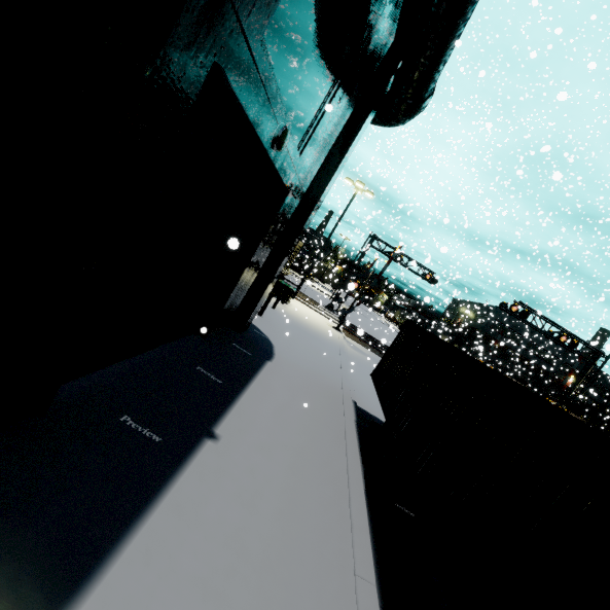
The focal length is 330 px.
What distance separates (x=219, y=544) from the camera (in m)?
3.68

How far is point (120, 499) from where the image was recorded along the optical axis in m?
3.54

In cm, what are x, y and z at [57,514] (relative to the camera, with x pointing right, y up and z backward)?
(-233, -198, -309)

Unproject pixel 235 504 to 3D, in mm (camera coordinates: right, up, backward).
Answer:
(-925, -2658, -4312)

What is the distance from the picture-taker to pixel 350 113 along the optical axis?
9979mm

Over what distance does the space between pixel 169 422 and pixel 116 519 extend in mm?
1825

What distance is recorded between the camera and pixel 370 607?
393 cm

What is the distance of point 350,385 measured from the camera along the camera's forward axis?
13.4 meters

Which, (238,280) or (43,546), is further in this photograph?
(238,280)

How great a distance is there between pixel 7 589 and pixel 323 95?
869cm

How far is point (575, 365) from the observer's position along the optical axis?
22752 millimetres

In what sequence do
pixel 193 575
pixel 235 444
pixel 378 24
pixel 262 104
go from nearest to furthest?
pixel 193 575, pixel 262 104, pixel 235 444, pixel 378 24

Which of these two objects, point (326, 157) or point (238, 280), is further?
point (326, 157)

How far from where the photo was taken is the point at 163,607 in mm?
2851

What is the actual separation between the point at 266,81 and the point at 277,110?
79 cm

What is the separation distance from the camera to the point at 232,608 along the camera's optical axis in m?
3.14

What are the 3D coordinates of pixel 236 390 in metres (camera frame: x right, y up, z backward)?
(-1.51, -1.89, -7.22)

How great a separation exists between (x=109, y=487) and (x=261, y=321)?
10.5 m

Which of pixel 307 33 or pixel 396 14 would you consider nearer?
pixel 307 33

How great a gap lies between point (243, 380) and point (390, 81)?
9.70 meters

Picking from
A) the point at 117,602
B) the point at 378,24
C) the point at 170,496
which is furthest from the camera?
the point at 378,24

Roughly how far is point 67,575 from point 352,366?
15.1 meters

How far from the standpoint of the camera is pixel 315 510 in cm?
505
